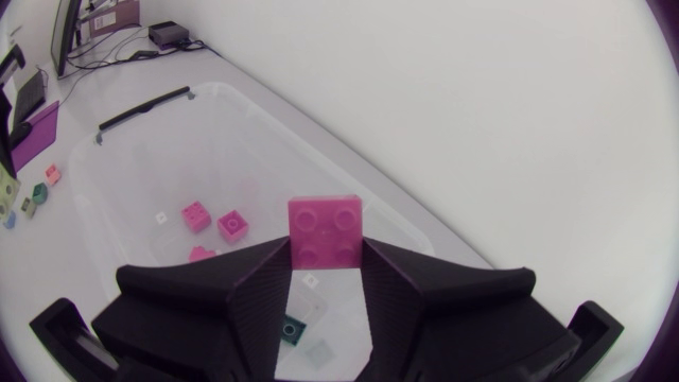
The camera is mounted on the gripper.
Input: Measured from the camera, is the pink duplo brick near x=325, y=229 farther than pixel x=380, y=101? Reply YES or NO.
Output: NO
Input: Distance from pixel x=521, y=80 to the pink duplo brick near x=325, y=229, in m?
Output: 0.367 m
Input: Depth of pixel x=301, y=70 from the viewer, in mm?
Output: 499 mm
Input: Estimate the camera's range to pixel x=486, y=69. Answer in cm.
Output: 28.2 cm
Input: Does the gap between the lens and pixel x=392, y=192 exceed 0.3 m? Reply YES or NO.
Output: YES
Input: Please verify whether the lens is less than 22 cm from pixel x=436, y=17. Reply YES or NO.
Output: NO
